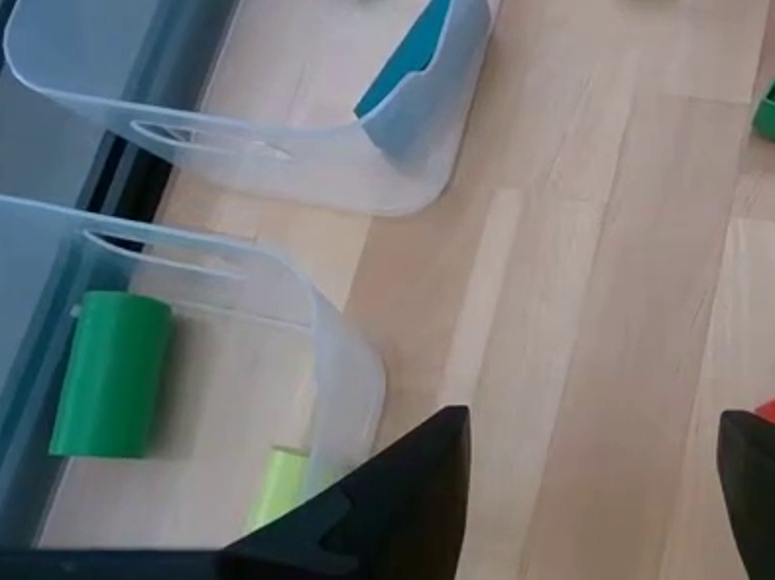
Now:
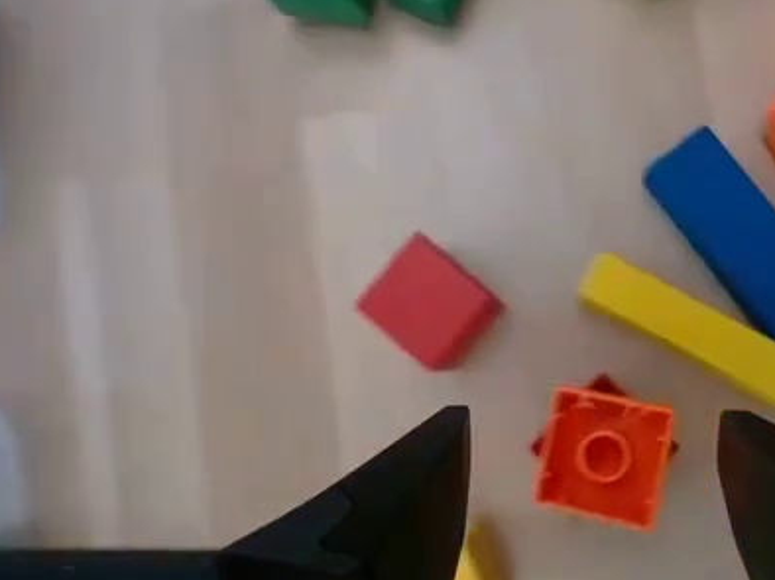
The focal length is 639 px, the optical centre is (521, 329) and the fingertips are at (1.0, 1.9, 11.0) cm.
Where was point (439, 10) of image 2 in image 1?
out of view
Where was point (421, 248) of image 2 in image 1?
out of view
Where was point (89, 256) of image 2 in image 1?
[503, 260]
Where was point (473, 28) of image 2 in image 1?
out of view
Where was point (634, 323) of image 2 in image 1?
out of view
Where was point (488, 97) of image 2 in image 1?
out of view
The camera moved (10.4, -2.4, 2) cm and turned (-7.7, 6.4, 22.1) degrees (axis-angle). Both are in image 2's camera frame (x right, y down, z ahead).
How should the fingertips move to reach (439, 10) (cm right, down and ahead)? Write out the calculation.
Match in image 1: out of view, so can't triangulate
Estimated depth ≈ 20.9 cm
Right of the camera = (x - centre x) × depth / focal length = (439 - 521) × 20.9 / 639 = -2.7 cm
Down from the camera = (y - centre y) × depth / focal length = (10 - 329) × 20.9 / 639 = -10.4 cm
Offset = (right, down, depth) - fingertips = (-2.7, -10.4, 20.9) - (1.0, 1.9, 11.0) = (-3.7, -12.3, 9.9) cm
Between the fingers? no
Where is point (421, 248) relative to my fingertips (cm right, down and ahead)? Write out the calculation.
Match in image 1: out of view, so can't triangulate
Estimated depth ≈ 18.8 cm
Right of the camera = (x - centre x) × depth / focal length = (421 - 521) × 18.8 / 639 = -2.9 cm
Down from the camera = (y - centre y) × depth / focal length = (248 - 329) × 18.8 / 639 = -2.4 cm
Offset = (right, down, depth) - fingertips = (-2.9, -2.4, 18.8) - (1.0, 1.9, 11.0) = (-3.9, -4.3, 7.8) cm
Between the fingers? no
